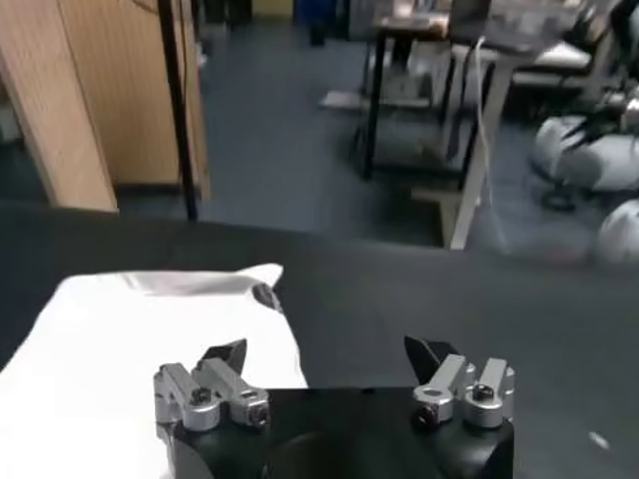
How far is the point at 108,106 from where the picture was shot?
1.714 m

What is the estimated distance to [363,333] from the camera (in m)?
0.314

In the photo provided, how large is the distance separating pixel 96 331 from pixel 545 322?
33.5cm

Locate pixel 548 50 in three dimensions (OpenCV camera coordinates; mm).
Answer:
(626, -517, 1190)

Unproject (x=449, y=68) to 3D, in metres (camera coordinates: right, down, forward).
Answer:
(0.905, -1.190, 3.022)

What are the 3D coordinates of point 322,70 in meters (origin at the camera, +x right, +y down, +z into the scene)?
(0.023, -1.600, 4.104)

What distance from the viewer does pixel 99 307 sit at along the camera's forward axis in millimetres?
318

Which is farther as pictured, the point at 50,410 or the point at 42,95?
the point at 42,95

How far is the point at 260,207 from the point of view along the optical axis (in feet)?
6.591

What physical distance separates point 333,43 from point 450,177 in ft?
11.541

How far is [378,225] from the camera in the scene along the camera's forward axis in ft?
6.299

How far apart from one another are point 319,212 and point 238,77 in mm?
2346

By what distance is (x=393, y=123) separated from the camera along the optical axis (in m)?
3.027

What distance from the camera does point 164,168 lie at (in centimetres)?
189.6

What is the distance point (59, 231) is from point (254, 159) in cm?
208.3

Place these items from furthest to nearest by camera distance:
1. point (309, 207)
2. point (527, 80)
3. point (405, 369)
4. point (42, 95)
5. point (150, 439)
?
point (527, 80)
point (309, 207)
point (42, 95)
point (405, 369)
point (150, 439)

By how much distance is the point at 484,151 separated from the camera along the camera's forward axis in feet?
4.562

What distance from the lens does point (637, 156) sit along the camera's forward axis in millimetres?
2129

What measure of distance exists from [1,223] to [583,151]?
2.423m

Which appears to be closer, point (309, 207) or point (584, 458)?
point (584, 458)

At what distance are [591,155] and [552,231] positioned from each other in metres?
0.498

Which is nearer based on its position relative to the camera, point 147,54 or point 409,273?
point 409,273

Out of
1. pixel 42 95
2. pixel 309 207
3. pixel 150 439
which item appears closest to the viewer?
pixel 150 439
